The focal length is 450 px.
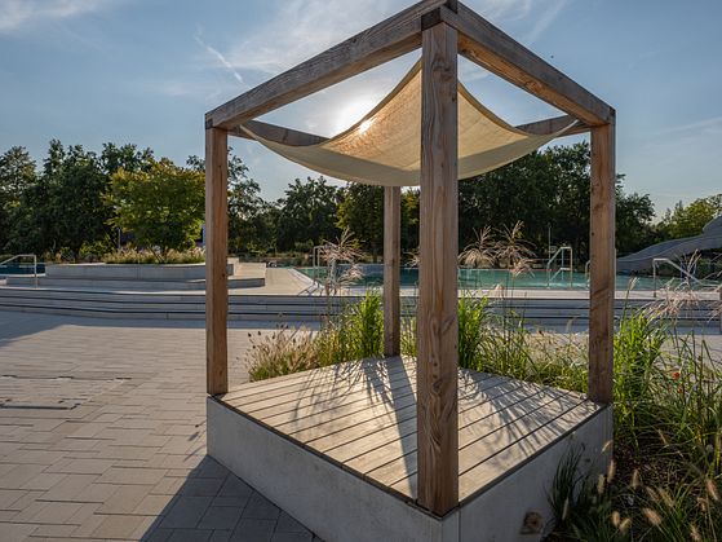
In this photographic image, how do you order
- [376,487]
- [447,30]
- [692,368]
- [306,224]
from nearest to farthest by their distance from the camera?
[447,30] < [376,487] < [692,368] < [306,224]

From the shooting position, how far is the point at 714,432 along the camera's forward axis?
2.37 metres

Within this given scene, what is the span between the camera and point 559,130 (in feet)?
9.11

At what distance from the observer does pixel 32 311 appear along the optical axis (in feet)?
31.1

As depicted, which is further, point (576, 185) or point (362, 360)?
point (576, 185)

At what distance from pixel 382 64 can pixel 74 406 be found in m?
3.70

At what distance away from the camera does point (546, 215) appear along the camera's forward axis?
81.9ft

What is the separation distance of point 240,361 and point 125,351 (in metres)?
1.76

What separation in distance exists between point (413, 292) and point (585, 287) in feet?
26.0

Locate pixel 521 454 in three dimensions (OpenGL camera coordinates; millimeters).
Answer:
(717, -821, -2035)

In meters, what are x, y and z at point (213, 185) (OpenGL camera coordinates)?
(-0.91, 0.53, -2.80)

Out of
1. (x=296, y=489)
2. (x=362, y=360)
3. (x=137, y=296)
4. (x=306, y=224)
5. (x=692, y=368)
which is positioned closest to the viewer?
(x=296, y=489)

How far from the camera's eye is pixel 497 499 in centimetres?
181

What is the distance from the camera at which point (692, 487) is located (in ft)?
7.59

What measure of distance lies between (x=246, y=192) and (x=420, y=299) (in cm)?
3324

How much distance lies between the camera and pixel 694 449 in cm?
229

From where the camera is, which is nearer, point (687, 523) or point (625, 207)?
point (687, 523)

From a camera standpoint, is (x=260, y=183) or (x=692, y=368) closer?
(x=692, y=368)

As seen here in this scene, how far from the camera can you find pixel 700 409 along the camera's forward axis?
96.9 inches

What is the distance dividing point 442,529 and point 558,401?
1.59m

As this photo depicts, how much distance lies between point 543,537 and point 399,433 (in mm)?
783

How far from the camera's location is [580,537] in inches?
74.4

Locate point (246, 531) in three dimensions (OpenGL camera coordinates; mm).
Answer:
(-536, -1207, -2101)
